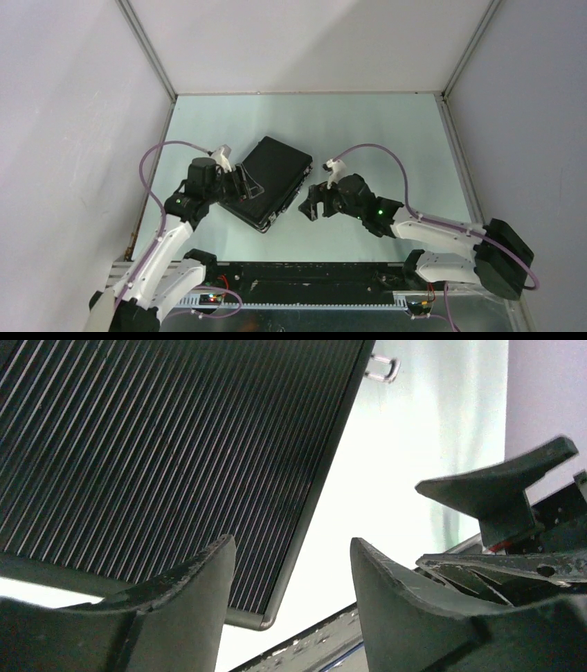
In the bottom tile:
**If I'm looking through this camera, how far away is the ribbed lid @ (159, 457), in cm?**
About 18.9 centimetres from the camera.

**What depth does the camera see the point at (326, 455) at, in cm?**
The camera is 25.5 centimetres from the point at (326, 455).

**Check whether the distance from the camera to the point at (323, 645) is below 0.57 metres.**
Yes

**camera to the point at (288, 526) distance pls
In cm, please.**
I'd estimate 24.3 centimetres.

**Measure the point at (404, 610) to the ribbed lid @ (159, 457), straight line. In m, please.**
Just about 0.170 metres.

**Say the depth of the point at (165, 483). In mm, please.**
It's roughly 192 millimetres from the lens.

